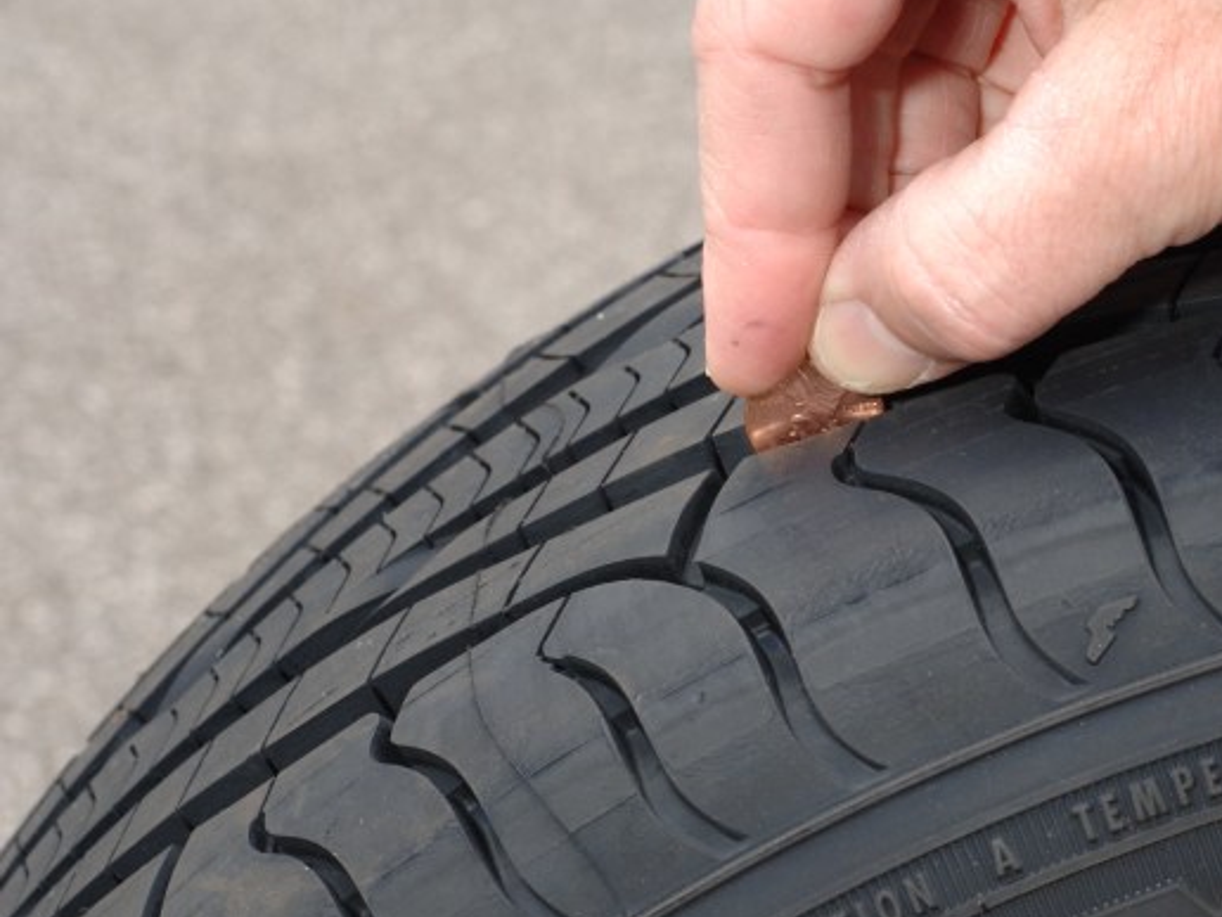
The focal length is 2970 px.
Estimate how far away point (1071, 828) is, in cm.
35.5
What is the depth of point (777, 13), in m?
0.386
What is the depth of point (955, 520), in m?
0.369
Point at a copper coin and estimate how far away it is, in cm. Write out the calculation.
Pixel: (804, 411)
Edges: (747, 422), (877, 396)
Span in pixels = sqrt((877 - 747)^2 + (422 - 396)^2) = 133 px
Real span ≈ 1.8 cm
Depth = focal length * real span / span in pixels = 2970 * 1.8 / 133 = 40.2 cm
